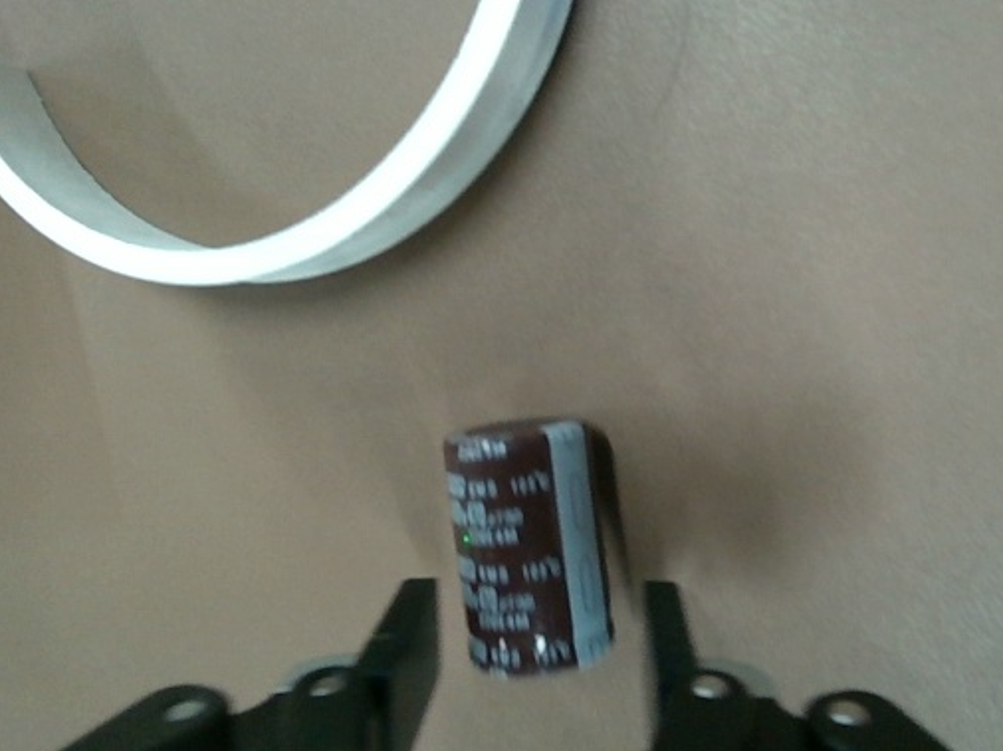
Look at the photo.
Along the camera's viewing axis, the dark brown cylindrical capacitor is 14 centimeters out.
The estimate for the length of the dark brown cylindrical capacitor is 5 centimeters.
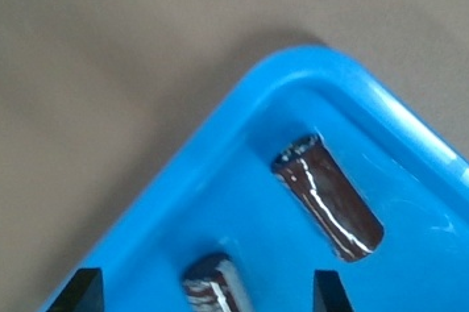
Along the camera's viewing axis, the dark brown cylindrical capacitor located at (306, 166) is 25 centimeters out.
